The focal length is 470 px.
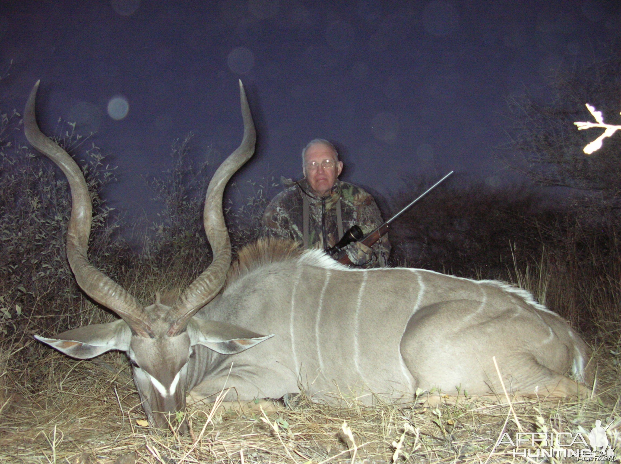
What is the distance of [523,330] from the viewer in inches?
88.1

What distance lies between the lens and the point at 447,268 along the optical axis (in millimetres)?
9141

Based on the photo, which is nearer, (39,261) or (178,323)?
(178,323)

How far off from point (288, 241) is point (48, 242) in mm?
1959

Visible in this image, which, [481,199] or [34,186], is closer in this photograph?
[34,186]

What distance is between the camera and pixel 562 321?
2.52m

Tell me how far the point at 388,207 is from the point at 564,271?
5.46 meters

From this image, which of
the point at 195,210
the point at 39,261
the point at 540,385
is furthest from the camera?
the point at 195,210

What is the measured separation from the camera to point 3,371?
2578 mm

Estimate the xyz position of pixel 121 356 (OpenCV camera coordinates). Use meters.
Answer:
(-1.27, 0.84, 3.15)

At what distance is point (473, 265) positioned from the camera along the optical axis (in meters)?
9.30

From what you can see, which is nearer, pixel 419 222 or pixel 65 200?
pixel 65 200

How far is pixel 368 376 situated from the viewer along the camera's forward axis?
2379mm

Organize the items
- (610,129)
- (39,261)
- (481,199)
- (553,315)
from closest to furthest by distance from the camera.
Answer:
(610,129), (553,315), (39,261), (481,199)

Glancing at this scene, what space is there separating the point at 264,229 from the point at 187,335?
206 cm

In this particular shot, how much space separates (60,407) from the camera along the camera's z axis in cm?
254

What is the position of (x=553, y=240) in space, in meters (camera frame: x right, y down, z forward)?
(3.67, 0.13, 7.08)

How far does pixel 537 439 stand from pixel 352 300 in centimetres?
121

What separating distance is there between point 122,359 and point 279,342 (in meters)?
1.23

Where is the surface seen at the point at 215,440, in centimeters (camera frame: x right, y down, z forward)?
(-34, 74, 166)

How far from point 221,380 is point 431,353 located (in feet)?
3.58

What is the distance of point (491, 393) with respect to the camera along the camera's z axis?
6.85ft

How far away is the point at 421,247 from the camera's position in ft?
34.3
